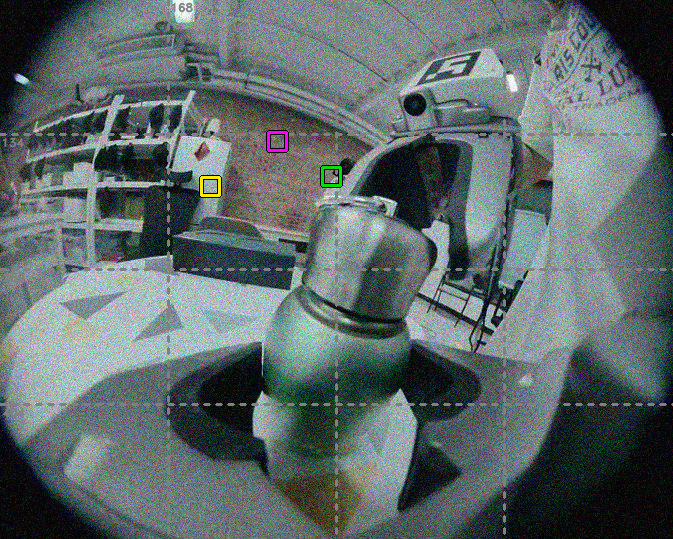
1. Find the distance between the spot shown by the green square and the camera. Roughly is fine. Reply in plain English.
From the look of it, the spot shown by the green square is 8 feet from the camera.
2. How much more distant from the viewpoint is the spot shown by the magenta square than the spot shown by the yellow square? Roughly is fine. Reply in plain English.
The extra depth of the spot shown by the magenta square over the spot shown by the yellow square is 2 feet.
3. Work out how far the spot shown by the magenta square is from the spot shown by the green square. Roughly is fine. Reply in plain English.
Measured point to point, the spot shown by the magenta square and the spot shown by the green square are 3 feet apart.
